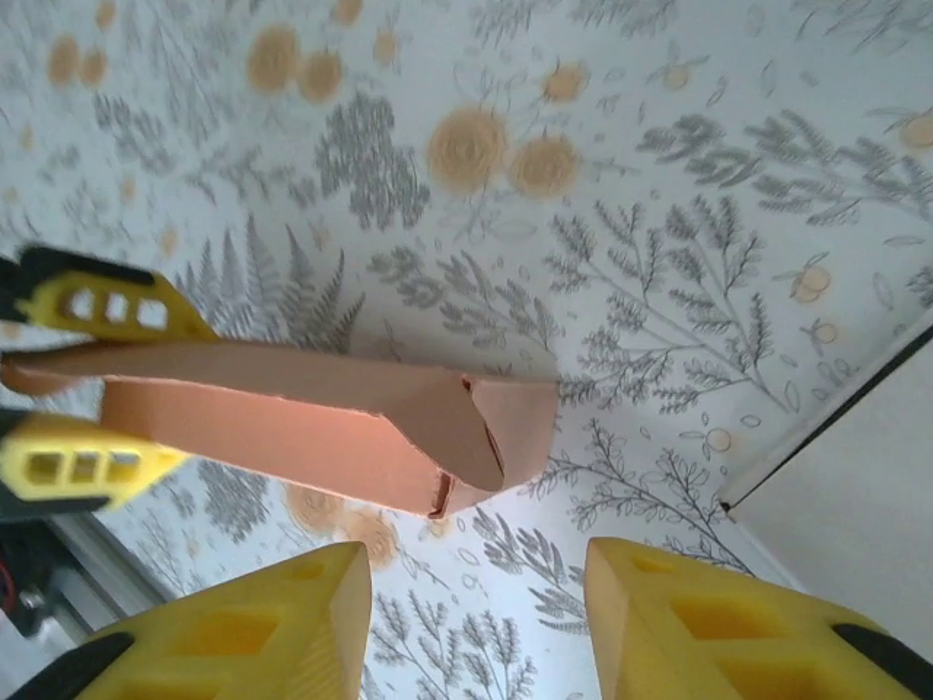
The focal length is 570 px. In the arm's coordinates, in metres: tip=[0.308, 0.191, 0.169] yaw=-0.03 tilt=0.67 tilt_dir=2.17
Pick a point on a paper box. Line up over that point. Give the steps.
Paper box: at (426, 441)
Going straight down, the gripper lands at: (634, 464)
Gap right in the image ~ -0.025 m
Gap up in the image ~ 0.018 m
Image right, in the arm's axes = (cos(yaw), sin(yaw)) = (cos(-0.03), sin(-0.03)) = (1.000, -0.030)
Image up, in the arm's axes = (-sin(yaw), cos(yaw)) = (0.030, 1.000)
Move = gap right * image right + gap up * image up = -0.025 * (1.000, -0.030) + 0.018 * (0.030, 1.000) = (-0.024, 0.019) m
Goal = tip + move = (0.308, 0.191) + (-0.024, 0.019) = (0.284, 0.210) m
Length of the move = sqrt((-0.024)**2 + 0.019**2) = 0.031 m
Lined up before the move (within 0.02 m)? 0.031 >= 0.02, so no
